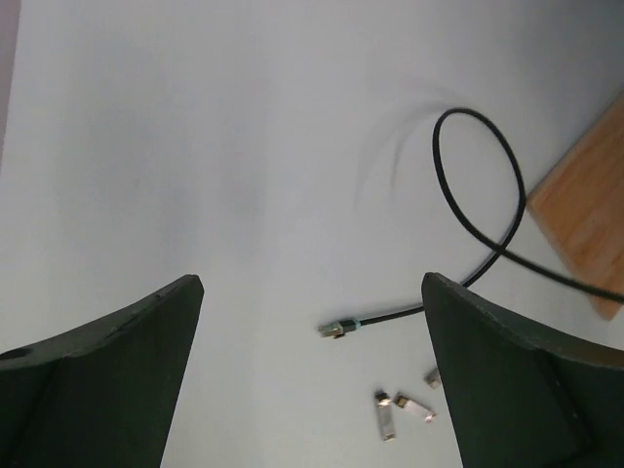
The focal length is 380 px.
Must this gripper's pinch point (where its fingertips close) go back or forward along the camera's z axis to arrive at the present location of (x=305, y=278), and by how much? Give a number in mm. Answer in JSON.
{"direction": "forward", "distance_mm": 245}

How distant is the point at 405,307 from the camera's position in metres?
0.435

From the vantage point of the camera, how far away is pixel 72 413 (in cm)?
7.1

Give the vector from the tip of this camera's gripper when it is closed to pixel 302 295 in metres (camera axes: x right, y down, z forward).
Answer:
(-0.011, 0.043, 0.245)

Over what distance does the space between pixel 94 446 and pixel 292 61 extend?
0.369 metres

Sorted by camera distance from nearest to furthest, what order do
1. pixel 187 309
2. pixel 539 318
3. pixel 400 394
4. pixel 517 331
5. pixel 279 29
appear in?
pixel 517 331
pixel 187 309
pixel 279 29
pixel 400 394
pixel 539 318

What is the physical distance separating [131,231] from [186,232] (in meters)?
0.047

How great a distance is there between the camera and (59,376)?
2.66 inches

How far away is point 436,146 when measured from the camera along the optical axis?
0.436 m

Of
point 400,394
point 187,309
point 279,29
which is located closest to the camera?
point 187,309

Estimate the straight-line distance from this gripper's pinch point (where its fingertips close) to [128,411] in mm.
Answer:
76

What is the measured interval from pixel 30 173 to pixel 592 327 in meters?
0.690

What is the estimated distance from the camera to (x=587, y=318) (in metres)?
0.530

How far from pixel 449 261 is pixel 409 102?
18.9 cm

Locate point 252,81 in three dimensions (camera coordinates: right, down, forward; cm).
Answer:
(-6.1, -14.9, 36.5)

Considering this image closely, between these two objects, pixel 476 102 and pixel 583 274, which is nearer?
pixel 476 102

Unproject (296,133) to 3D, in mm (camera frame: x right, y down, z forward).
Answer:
(-18, -104, 382)

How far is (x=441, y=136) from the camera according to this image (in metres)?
0.438

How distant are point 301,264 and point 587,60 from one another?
472mm

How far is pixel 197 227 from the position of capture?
357 mm

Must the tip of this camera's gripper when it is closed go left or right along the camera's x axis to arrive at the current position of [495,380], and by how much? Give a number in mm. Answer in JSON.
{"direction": "right", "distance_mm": 44}

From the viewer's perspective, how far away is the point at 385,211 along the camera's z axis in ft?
1.378

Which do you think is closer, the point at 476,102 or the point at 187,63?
the point at 187,63

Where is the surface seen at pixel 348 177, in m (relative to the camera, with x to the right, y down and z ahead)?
(0.035, -0.062, 0.404)

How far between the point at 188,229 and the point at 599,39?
582mm

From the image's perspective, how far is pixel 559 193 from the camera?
1.599ft

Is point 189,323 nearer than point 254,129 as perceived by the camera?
Yes
